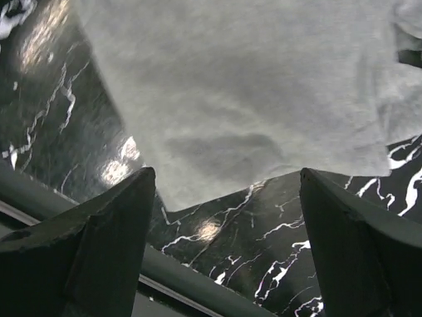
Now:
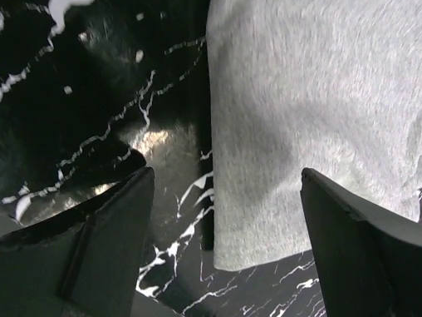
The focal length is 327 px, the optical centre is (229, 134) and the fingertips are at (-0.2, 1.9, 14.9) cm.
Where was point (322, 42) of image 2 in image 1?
[177, 15]
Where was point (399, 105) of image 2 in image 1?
[324, 48]
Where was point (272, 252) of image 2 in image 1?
[191, 195]
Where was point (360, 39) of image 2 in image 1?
[227, 1]
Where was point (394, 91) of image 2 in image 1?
[307, 35]
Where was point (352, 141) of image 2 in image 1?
[247, 91]
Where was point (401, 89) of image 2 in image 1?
[318, 32]
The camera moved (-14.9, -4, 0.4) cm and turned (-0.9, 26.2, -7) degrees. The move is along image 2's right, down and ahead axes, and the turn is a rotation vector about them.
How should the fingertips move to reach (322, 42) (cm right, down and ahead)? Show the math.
Same point in image 1: (177, 15)
Lens distortion: small
With the camera's turn undone = (177, 15) rotated by (0.9, -26.2, 7) degrees = (18, -32)
Shift in x = 18 − 322 = -304 px
Pixels from centre = 18 − 229 = -211 px
Depth = (focal length × move right − pixels from centre × move ahead) ÷ shift = (327 × (-14.9) − (-211) × 0.4) ÷ (-304) = (-4872.3 − (-84.4)) ÷ (-304) = -4787.9 ÷ (-304) = 15.7 cm
Right of the camera = (x − centre x) × depth ÷ focal length = (322 − 229) × 15.7 ÷ 327 = 4.5 cm
Down from the camera = (y − centre y) × depth ÷ focal length = (42 − 134) × 15.7 ÷ 327 = -4.4 cm
Offset = (right, down, depth) − fingertips = (4.5, -4.4, 15.7) − (-0.2, 1.9, 14.9) = (4.7, -6.3, 0.8) cm
Would closing now pinch that exact spot? no
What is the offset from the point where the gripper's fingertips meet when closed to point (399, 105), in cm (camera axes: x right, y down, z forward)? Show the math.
Same point in image 1: (324, 48)
Lens distortion: small
With the camera's turn undone = (324, 48) rotated by (0.9, -26.2, 7) degrees = (182, 48)
Shift in x = 182 − 399 = -217 px
Pixels from centre = 182 − 229 = -47 px
Depth = (focal length × move right − pixels from centre × move ahead) ÷ shift = (327 × (-14.9) − (-47) × 0.4) ÷ (-217) = (-4872.3 − (-18.8)) ÷ (-217) = -4853.5 ÷ (-217) = 22.4 cm
Right of the camera ≈ 11.8 cm
Down from the camera ≈ -2.0 cm
Offset = (right, down, depth) − fingertips = (11.8, -2.0, 22.4) − (-0.2, 1.9, 14.9) = (12.0, -3.9, 7.5) cm
Would closing now pinch that exact spot? no
